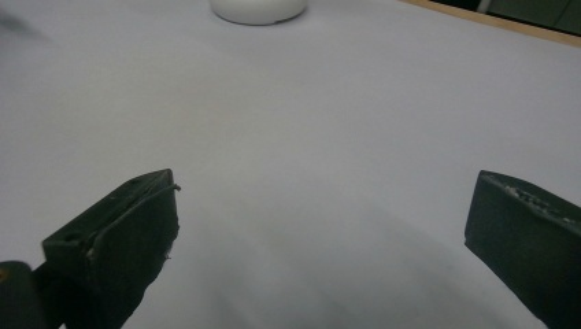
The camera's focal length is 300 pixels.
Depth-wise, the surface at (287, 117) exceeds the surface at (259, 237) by 66 mm.
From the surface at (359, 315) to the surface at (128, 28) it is 348 mm.
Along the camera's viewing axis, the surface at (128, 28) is 316 mm out.
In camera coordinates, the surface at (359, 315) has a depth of 132 mm.
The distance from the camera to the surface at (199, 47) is 291 mm.
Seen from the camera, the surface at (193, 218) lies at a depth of 163 mm.
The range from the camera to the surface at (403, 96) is 244 mm.
